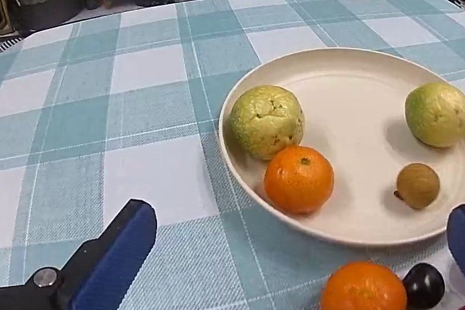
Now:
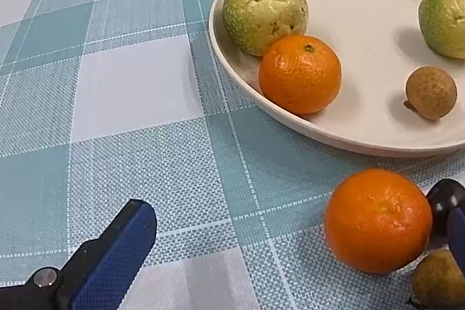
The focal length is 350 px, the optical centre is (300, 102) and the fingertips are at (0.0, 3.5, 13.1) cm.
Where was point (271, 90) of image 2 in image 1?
[275, 196]
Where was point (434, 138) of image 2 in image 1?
[415, 229]
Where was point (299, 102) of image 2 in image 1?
[298, 206]
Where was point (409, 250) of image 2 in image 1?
out of view
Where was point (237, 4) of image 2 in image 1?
[242, 119]
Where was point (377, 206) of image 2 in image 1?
[360, 293]
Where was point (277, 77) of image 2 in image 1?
[279, 186]
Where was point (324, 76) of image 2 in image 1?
[318, 184]
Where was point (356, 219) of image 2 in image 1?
[344, 302]
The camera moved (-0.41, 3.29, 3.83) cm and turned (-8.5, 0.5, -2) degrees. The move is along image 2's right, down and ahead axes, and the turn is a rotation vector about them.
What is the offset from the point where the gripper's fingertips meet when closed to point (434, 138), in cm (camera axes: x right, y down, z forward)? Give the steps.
In image 1: (415, 229)
Lens distortion: too large to triangulate
Estimated depth: about 20.0 cm
Right of the camera: about 8.1 cm
Down from the camera: about 2.2 cm
From the fingertips = (right, down, depth) - fingertips = (8.1, 2.2, 20.0) - (0.0, 3.5, 13.1) = (8.1, -1.3, 6.9) cm
Would closing now pinch that exact spot? no
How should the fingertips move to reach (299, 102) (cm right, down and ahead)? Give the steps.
In image 1: (298, 206)
Lens distortion: too large to triangulate
Estimated depth: about 18.5 cm
Right of the camera = (x - centre x) * depth / focal length = (299 - 300) * 18.5 / 350 = -0.1 cm
Down from the camera = (y - centre y) * depth / focal length = (102 - 102) * 18.5 / 350 = 0.0 cm
From the fingertips = (right, down, depth) - fingertips = (-0.1, 0.0, 18.5) - (0.0, 3.5, 13.1) = (-0.1, -3.5, 5.4) cm
Would closing now pinch that exact spot? no
